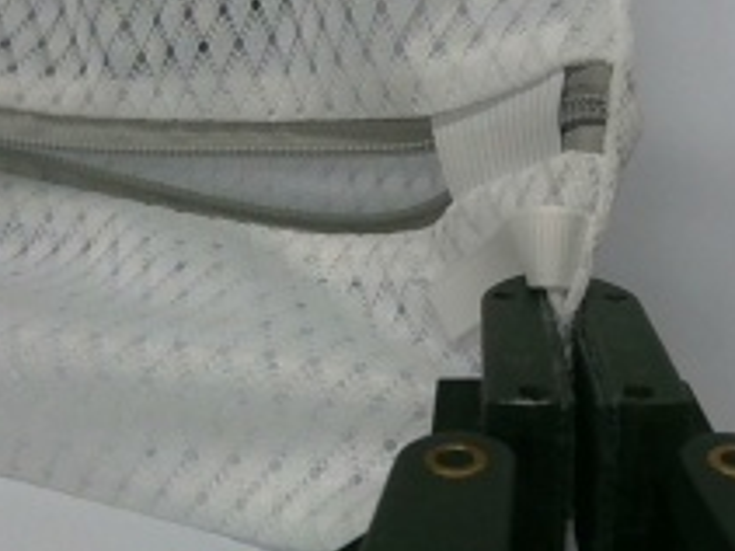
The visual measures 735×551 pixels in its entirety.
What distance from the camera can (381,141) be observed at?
16.4 centimetres

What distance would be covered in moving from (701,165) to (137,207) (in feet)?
0.40

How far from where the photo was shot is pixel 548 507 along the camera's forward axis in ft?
0.24

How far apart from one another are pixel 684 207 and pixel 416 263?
51mm

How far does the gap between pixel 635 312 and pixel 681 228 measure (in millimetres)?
46

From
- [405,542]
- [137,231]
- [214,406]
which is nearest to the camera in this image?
[405,542]

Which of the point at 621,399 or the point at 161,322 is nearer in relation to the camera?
the point at 621,399

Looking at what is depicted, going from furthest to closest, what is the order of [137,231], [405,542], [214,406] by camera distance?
[137,231], [214,406], [405,542]

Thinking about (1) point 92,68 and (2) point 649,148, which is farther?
(1) point 92,68

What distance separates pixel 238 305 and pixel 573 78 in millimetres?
74

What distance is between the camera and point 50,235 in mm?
178

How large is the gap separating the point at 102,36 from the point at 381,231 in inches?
3.18

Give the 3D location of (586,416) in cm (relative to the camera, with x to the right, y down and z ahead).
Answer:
(2.4, 1.5, 7.9)

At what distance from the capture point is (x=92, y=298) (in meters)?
0.15

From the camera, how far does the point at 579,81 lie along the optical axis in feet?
0.41

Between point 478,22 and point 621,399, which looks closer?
point 621,399

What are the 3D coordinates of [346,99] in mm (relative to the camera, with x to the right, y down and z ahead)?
(-4, -38, 166)

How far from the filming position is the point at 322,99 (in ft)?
0.55

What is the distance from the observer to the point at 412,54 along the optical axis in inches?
6.07

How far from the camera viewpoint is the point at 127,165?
181 millimetres

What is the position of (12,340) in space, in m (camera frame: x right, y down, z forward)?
(-0.059, 0.011, 0.140)

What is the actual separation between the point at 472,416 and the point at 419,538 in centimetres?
2.5

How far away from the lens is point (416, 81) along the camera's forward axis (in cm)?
15.4
